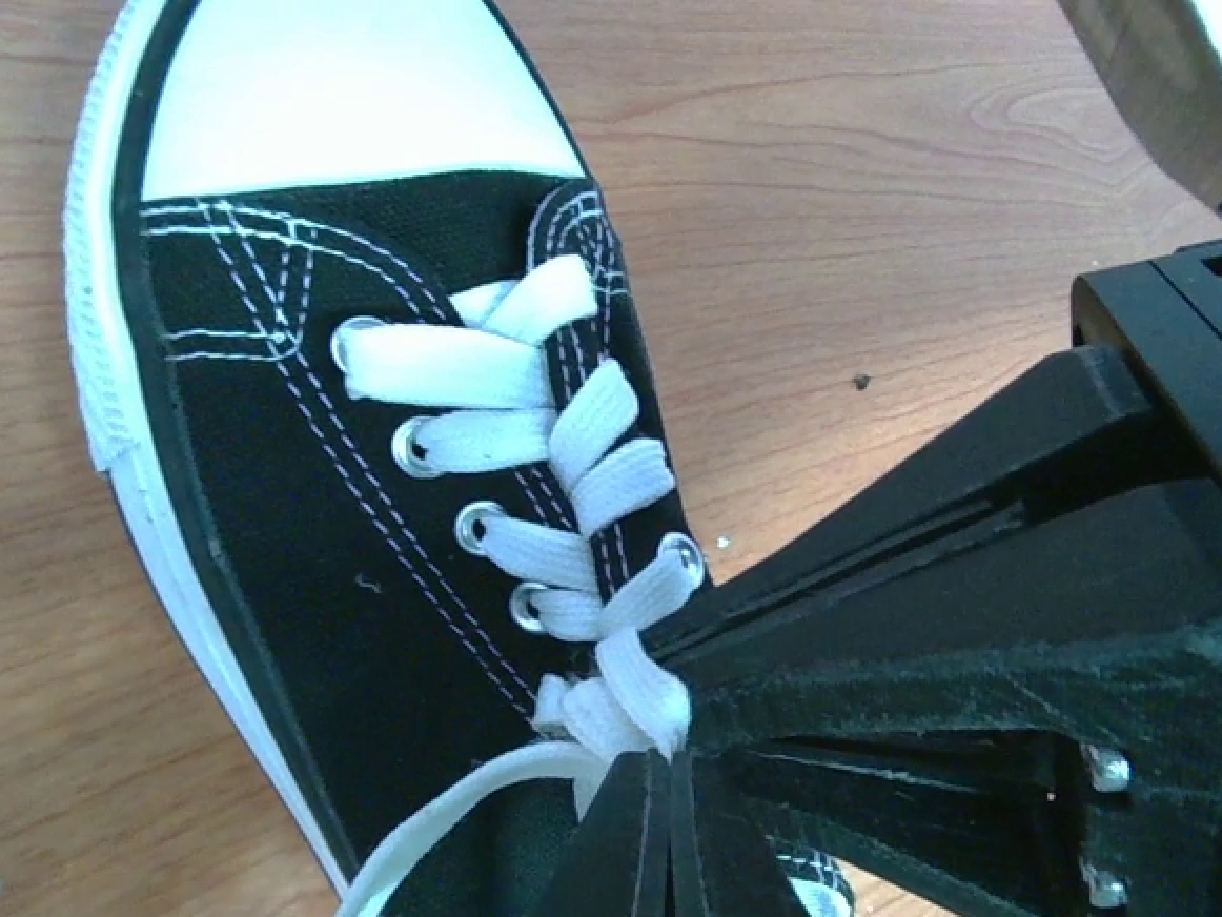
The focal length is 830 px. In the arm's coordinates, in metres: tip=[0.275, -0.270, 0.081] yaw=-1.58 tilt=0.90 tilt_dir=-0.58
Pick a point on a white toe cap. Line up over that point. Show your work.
White toe cap: pixel (287, 93)
Spot straight below the gripper: (533, 792)
Gap right in the picture ≈ -0.049 m
Gap up in the picture ≈ 0.099 m
Picture right, in the arm's axes = (cos(yaw), sin(yaw)) = (cos(-1.58), sin(-1.58)) = (-0.009, -1.000)
Picture up, in the arm's axes = (-sin(yaw), cos(yaw)) = (1.000, -0.009)
Move = gap right × picture right + gap up × picture up = -0.049 × (-0.009, -1.000) + 0.099 × (1.000, -0.009) = (0.099, 0.048) m
Target = tip + move = (0.275, -0.270) + (0.099, 0.048) = (0.374, -0.222) m
Distance to move = √(0.099² + 0.048²) = 0.110 m
Already lined up (within 0.02 m)? 0.110 ≥ 0.02, so no
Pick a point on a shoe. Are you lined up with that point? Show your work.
Shoe: pixel (371, 409)
Spot straight below the gripper: (533, 792)
Gap right in the picture ≈ -0.031 m
Gap up in the picture ≈ 0.055 m
Picture right, in the arm's axes = (cos(yaw), sin(yaw)) = (cos(-1.58), sin(-1.58)) = (-0.009, -1.000)
Picture up, in the arm's axes = (-sin(yaw), cos(yaw)) = (1.000, -0.009)
Move = gap right × picture right + gap up × picture up = -0.031 × (-0.009, -1.000) + 0.055 × (1.000, -0.009) = (0.055, 0.031) m
Target = tip + move = (0.275, -0.270) + (0.055, 0.031) = (0.330, -0.239) m
Distance to move = √(0.055² + 0.031²) = 0.063 m
Lined up (within 0.02 m)? 0.063 ≥ 0.02, so no
